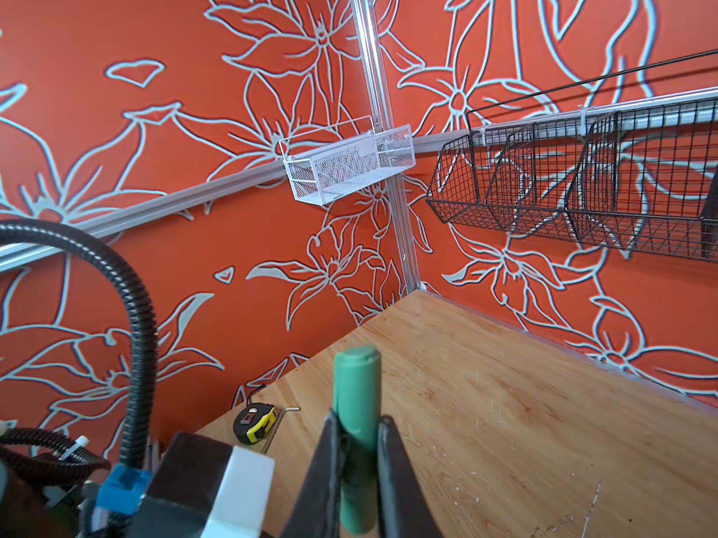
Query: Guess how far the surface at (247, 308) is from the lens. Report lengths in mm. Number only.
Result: 691
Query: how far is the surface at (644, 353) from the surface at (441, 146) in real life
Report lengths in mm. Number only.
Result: 496
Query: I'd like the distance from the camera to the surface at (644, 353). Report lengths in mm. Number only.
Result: 501
